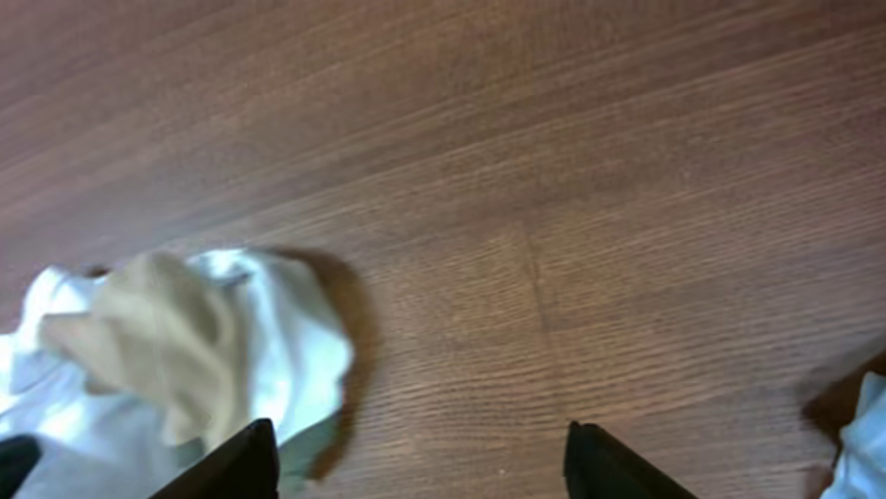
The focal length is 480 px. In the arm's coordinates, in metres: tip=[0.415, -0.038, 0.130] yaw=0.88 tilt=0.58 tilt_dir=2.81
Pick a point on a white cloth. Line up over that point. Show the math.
White cloth: at (107, 463)
Where the gripper would land: (500, 371)
Offset right in the image ≈ -0.221 m
Offset up in the image ≈ -0.059 m
Image right, in the arm's axes = (cos(yaw), sin(yaw)) = (cos(0.88), sin(0.88)) = (0.637, 0.771)
Image up, in the arm's axes = (-sin(yaw), cos(yaw)) = (-0.771, 0.637)
Move = offset right * image right + offset up * image up = -0.221 * (0.637, 0.771) + (-0.059) * (-0.771, 0.637) = (-0.095, -0.208) m
Goal = tip + move = (0.415, -0.038) + (-0.095, -0.208) = (0.320, -0.246) m
Distance to move = sqrt((-0.095)^2 + (-0.208)^2) = 0.229 m
Already lined up (within 0.02 m)? 0.229 >= 0.02, so no
